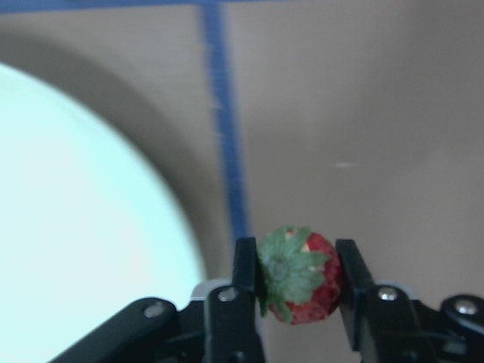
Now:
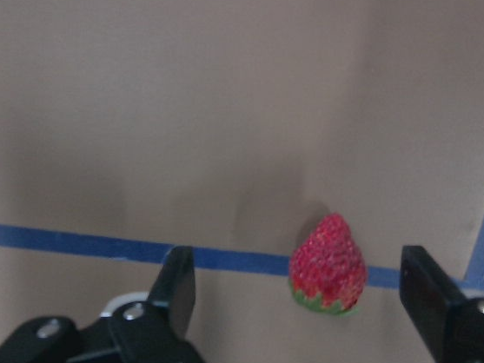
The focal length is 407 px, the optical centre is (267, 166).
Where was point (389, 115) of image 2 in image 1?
out of view
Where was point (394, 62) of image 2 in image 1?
out of view
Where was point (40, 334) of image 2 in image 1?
on the gripper
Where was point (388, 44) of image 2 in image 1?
out of view
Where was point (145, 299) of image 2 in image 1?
on the gripper
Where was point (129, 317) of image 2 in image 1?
on the gripper
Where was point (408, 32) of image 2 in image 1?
out of view
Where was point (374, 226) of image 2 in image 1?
out of view
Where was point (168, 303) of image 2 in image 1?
on the gripper
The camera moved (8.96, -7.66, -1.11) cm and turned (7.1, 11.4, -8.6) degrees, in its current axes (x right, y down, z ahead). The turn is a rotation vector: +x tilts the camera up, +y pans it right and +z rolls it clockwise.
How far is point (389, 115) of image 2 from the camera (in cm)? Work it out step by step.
Same point in image 1: out of view, so can't triangulate
Depth by eye ≈ 17.0 cm
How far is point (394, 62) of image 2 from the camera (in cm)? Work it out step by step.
Same point in image 1: out of view, so can't triangulate
Depth by eye ≈ 16.5 cm
